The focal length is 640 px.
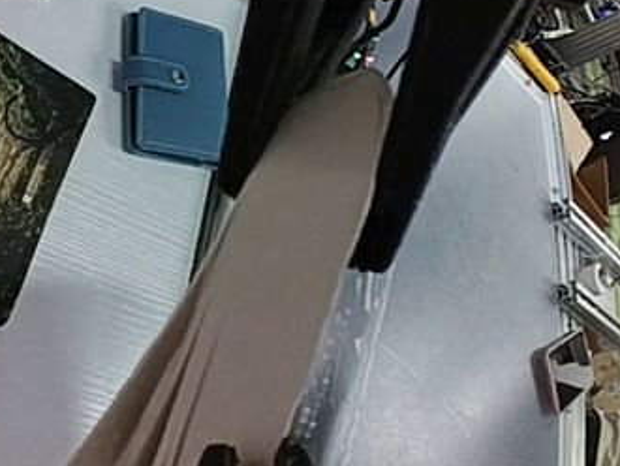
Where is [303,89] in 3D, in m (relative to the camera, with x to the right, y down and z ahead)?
(-0.001, -0.027, 0.116)

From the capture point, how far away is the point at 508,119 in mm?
792

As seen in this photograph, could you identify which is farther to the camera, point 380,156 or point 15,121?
point 15,121

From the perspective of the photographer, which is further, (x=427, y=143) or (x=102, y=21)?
(x=102, y=21)

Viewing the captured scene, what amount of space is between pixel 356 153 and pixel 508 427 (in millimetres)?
586

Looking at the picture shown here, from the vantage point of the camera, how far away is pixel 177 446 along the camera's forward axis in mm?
100

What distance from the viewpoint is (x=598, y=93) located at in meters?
3.06

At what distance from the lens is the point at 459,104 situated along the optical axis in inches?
3.92

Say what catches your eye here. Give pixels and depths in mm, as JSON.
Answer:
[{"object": "blue wallet", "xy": [175, 87], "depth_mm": 402}, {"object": "fanned pages", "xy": [260, 284], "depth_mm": 106}]

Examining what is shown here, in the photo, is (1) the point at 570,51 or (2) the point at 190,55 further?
(1) the point at 570,51

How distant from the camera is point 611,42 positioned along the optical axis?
2.83 meters

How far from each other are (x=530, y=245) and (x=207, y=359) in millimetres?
699

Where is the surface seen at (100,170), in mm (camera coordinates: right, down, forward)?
(-126, -36, 370)

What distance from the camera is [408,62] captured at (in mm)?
99

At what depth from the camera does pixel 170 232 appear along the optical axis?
1.303 ft

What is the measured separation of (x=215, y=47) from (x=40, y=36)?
12.9 centimetres

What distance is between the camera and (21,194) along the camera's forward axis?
1.047 ft

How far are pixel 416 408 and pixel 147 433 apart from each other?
44.4cm
